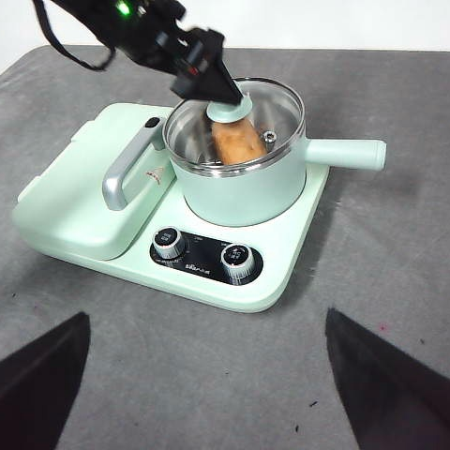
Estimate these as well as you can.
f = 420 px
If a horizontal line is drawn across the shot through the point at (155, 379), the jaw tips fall above it.
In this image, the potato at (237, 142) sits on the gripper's right.
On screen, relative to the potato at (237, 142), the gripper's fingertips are lower.
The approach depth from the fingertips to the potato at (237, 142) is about 34.7cm.
